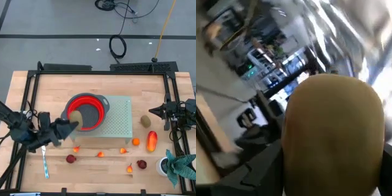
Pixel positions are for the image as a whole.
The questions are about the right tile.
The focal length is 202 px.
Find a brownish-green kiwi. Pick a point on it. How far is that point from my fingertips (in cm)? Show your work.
Where the fingertips would meet: at (329, 146), depth ~ 11.0 cm
Brownish-green kiwi: at (333, 122), depth ~ 8.4 cm
Ahead = object depth - fingertip depth = 8.4 - 11.0 = -2.6 cm
Right of the fingertips ~ 0.0 cm
Down from the fingertips ~ -1.4 cm
Distance = sqrt(ahead**2 + right**2 + down**2) = sqrt((-2.6)**2 + 0.0**2 + (-1.4)**2) = 3.0 cm
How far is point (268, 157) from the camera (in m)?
0.083
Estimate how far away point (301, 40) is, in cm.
476.3
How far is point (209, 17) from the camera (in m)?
4.441
